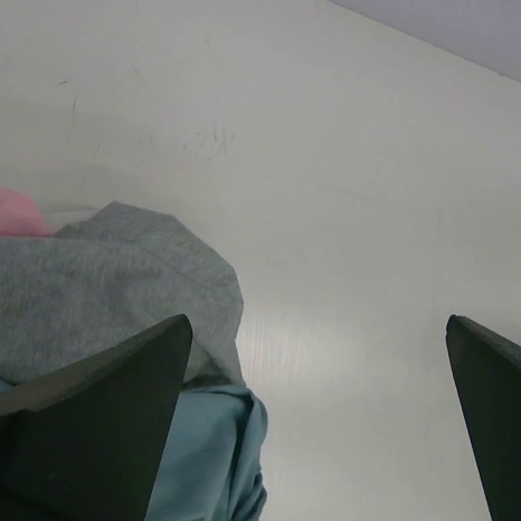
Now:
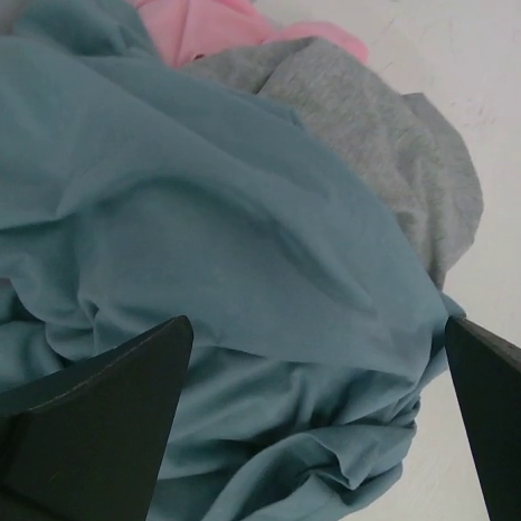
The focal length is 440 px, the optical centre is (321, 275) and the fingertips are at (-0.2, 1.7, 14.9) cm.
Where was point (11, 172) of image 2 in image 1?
out of view
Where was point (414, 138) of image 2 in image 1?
[115, 267]
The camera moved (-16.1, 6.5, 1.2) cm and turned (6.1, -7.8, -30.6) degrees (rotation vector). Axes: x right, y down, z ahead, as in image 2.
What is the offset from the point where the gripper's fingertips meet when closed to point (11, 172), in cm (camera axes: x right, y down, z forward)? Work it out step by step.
Match in image 1: out of view, so can't triangulate
Depth ≈ 21.2 cm
Right of the camera ≈ -15.1 cm
Down from the camera ≈ -5.0 cm
From the fingertips = (right, down, depth) - fingertips = (-15.1, -5.0, 21.2) - (-0.2, 1.7, 14.9) = (-14.9, -6.7, 6.3) cm
Would the fingertips close on that exact spot? no
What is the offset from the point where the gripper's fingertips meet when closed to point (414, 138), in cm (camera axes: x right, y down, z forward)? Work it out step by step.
Match in image 1: (115, 267)
Lens distortion: small
Corrected for the turn = (115, 267) rotated by (-6.1, 7.8, 30.6) degrees = (201, 228)
Disparity in x = 201 - 414 = -213 px
Pixels from centre = 201 - 321 = -120 px
Depth = (focal length * move right - pixels from centre * move ahead) / disparity = (440 * (-16.1) - (-120) * 1.2) / (-213) = (-7084 - (-144)) / (-213) = -6940 / (-213) = 32.6 cm
Right of the camera = (x - centre x) * depth / focal length = (414 - 321) * 32.6 / 440 = 6.9 cm
Down from the camera = (y - centre y) * depth / focal length = (138 - 275) * 32.6 / 440 = -10.2 cm
From the fingertips = (right, down, depth) - fingertips = (6.9, -10.2, 32.6) - (-0.2, 1.7, 14.9) = (7.1, -11.9, 17.7) cm
Would the fingertips close on that exact spot? no
